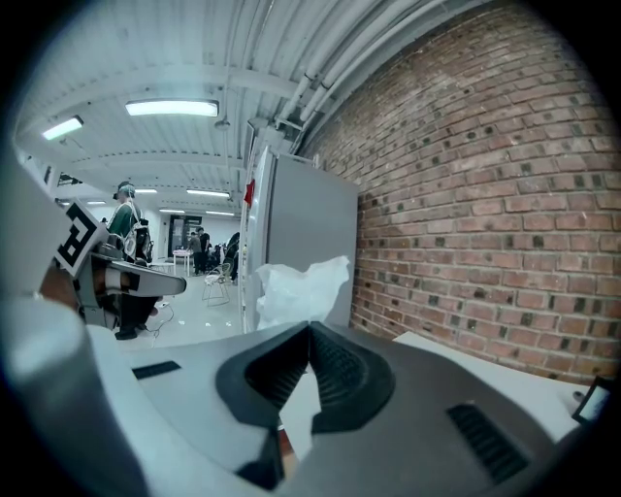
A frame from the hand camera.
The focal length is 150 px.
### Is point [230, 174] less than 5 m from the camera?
Yes

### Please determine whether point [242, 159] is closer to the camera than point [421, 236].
No

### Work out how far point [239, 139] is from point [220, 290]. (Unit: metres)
3.20

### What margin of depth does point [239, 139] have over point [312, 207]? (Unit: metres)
1.41

